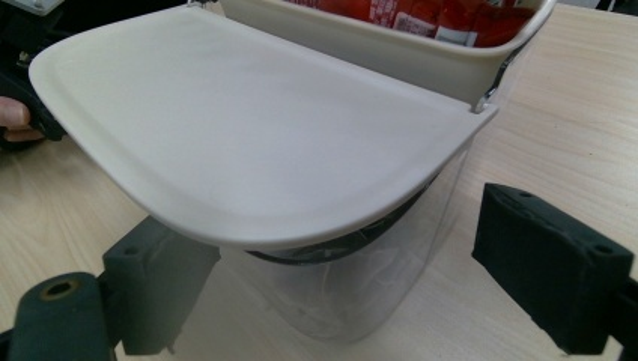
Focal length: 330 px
* **estimated depth of pixel (596, 193):** 21.4 cm.
* **pixel (498, 346) depth:** 16.6 cm.
* **pixel (85, 265) camera range:** 22.6 cm.
* **Euclidean pixel (271, 27)–pixel (399, 331):** 16.5 cm.
* **pixel (35, 176) vs pixel (399, 331) nearer:** Pixel (399, 331).
* **pixel (271, 27) observed depth:** 14.3 cm.
